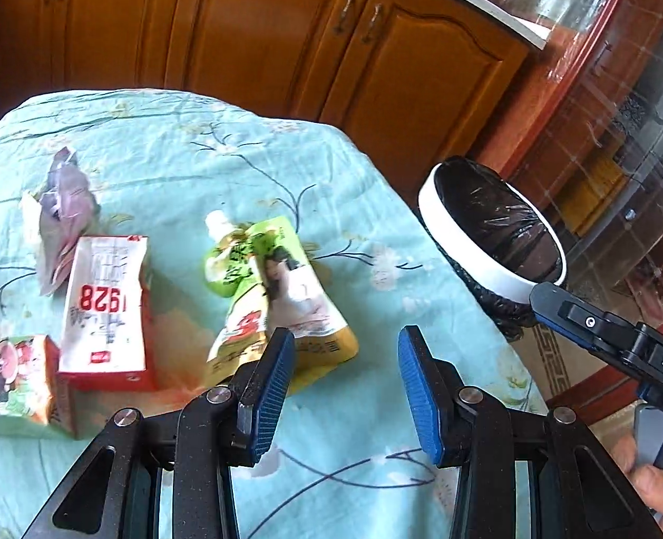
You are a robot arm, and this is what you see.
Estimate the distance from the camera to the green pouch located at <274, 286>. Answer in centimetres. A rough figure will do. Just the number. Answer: 18
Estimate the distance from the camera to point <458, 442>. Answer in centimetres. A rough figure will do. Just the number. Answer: 7
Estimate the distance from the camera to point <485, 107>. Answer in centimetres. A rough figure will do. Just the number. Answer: 77
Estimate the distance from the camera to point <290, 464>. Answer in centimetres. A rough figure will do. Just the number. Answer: 15
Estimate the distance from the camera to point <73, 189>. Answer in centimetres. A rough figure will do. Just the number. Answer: 15
